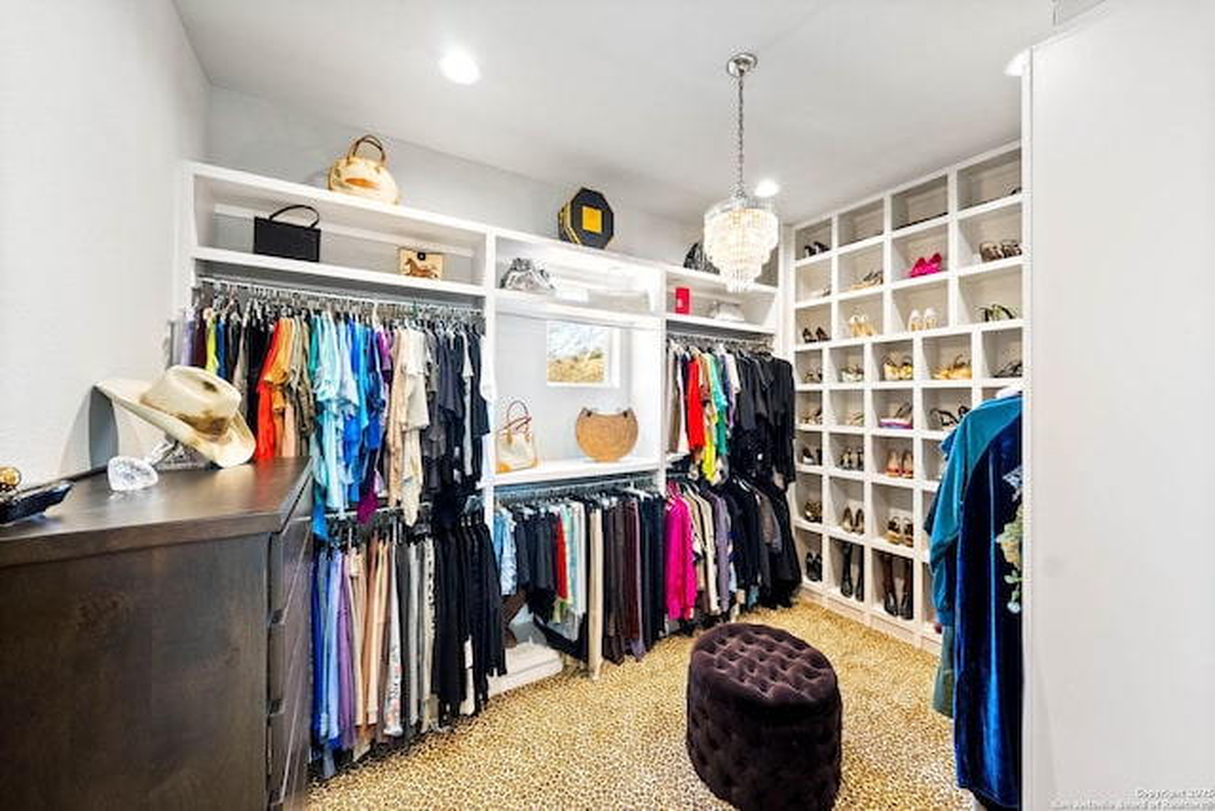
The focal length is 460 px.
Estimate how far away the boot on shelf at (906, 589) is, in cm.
281.7
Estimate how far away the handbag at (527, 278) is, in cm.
241.8
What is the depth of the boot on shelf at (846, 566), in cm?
321.7
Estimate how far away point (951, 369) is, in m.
2.65
